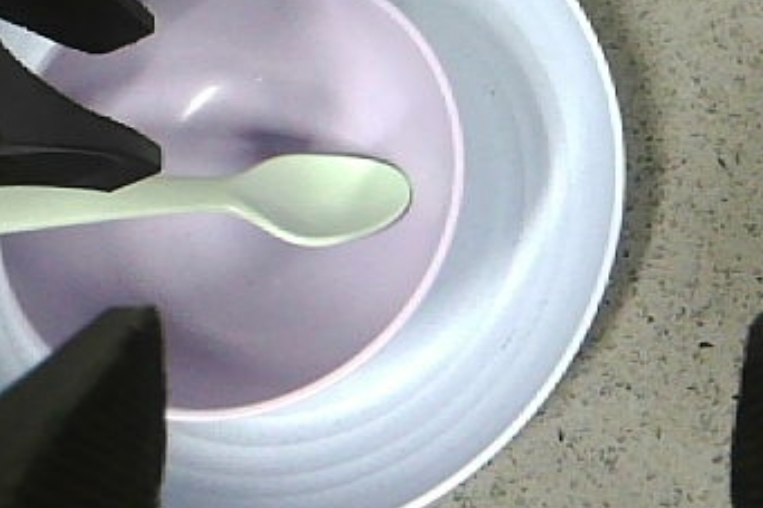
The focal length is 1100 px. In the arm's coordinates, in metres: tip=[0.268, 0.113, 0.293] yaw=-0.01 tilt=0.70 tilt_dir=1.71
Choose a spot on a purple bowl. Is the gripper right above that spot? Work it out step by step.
Purple bowl: at (276, 54)
Where the gripper would land: (528, 447)
Error right in the picture ≈ -0.079 m
Error up in the picture ≈ 0.118 m
Picture right, in the arm's axes = (cos(yaw), sin(yaw)) = (cos(-0.01), sin(-0.01)) = (1.000, -0.010)
Picture up, in the arm's axes = (-sin(yaw), cos(yaw)) = (0.010, 1.000)
Move = error right × picture right + error up × picture up = -0.079 × (1.000, -0.010) + 0.118 × (0.010, 1.000) = (-0.078, 0.119) m
New position = tip + move = (0.268, 0.113) + (-0.078, 0.119) = (0.190, 0.232) m
Distance to move = √((-0.078)² + 0.119²) = 0.142 m
Lined up (within 0.02 m)? 0.142 ≥ 0.02, so no
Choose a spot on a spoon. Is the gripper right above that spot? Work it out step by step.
Spoon: at (316, 200)
Where the gripper would land: (528, 447)
Error right in the picture ≈ -0.064 m
Error up in the picture ≈ 0.070 m
Picture right, in the arm's axes = (cos(yaw), sin(yaw)) = (cos(-0.01), sin(-0.01)) = (1.000, -0.010)
Picture up, in the arm's axes = (-sin(yaw), cos(yaw)) = (0.010, 1.000)
Move = error right × picture right + error up × picture up = -0.064 × (1.000, -0.010) + 0.070 × (0.010, 1.000) = (-0.063, 0.071) m
New position = tip + move = (0.268, 0.113) + (-0.063, 0.071) = (0.205, 0.184) m
Distance to move = √((-0.063)² + 0.071²) = 0.095 m
Lined up (within 0.02 m)? 0.095 ≥ 0.02, so no
